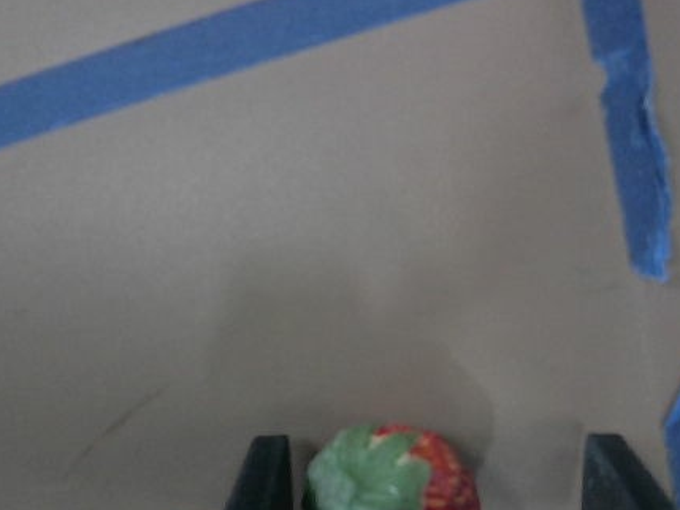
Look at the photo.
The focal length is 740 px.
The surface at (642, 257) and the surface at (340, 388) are 64 millimeters apart.
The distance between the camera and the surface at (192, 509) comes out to 157 millimeters.
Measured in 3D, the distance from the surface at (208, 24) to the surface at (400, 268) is 55 millimeters.
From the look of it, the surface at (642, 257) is 138 millimeters from the camera.
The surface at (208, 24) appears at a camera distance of 130 millimeters.
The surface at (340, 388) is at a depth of 148 millimeters.
